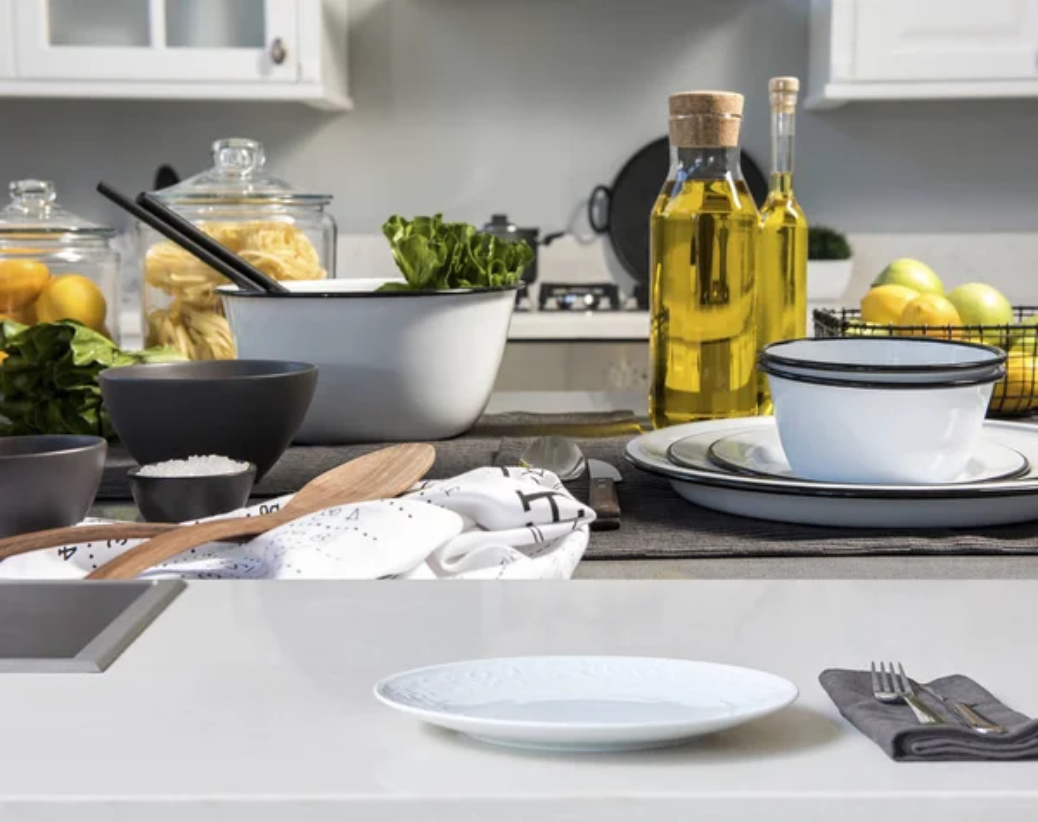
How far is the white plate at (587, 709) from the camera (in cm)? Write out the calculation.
Opposite edges: (374, 696), (797, 696)
Real size: about 18.3 cm
Size in pixels = 797 - 374 = 423 px
Focal length: about 2530 px
Distance from the camera = focal length * real size / size in pixels = 2530 * 18.3 / 423 = 109.5 cm
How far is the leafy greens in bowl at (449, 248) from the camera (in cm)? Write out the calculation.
Opposite edges: (391, 253), (533, 253)
Real size: about 12.7 cm
Size in pixels = 533 - 391 = 142 px
Distance from the camera = focal length * real size / size in pixels = 2530 * 12.7 / 142 = 226.3 cm
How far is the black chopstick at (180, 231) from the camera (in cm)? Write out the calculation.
Opposite edges: (101, 181), (268, 292)
Real size: about 17.4 cm
Size in pixels = sqrt((268 - 101)^2 + (292 - 181)^2) = 201 px
Distance from the camera = focal length * real size / size in pixels = 2530 * 17.4 / 201 = 219.0 cm
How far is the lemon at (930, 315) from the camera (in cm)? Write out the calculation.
Opposite edges: (898, 319), (961, 320)
Real size: about 5.7 cm
Size in pixels = sqrt((961 - 898)^2 + (320 - 319)^2) = 63 px
Distance from the camera = focal length * real size / size in pixels = 2530 * 5.7 / 63 = 228.9 cm
